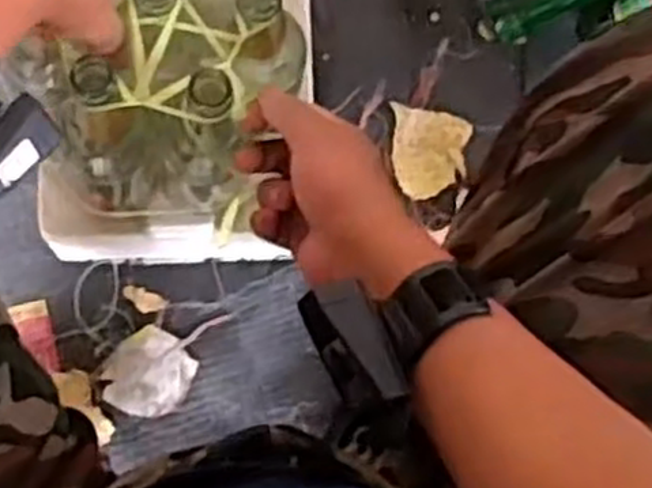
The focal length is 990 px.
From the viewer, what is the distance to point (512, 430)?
46.3cm

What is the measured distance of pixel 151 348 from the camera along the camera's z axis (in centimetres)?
91.2

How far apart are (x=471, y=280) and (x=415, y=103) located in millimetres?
480

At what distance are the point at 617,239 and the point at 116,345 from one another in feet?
1.75

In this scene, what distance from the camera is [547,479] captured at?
44.3 centimetres

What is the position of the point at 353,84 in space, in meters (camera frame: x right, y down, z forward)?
(0.025, -0.153, 0.955)

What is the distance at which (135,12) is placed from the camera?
57.3 cm

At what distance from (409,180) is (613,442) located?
0.53m

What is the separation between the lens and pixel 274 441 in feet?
1.66

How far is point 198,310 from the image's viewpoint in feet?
3.04

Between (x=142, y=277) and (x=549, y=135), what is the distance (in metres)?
0.47

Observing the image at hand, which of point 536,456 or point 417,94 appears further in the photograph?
point 417,94

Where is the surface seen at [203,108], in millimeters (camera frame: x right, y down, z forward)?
(-72, -79, 572)

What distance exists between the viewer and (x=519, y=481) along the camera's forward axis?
44.9 centimetres

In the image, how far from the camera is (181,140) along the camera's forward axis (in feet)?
2.13

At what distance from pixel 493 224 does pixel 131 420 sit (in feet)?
1.54

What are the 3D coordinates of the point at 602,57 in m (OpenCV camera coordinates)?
(0.153, -0.104, 0.563)

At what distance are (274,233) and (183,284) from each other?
32.4 centimetres

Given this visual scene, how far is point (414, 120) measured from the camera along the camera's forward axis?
96.1 centimetres
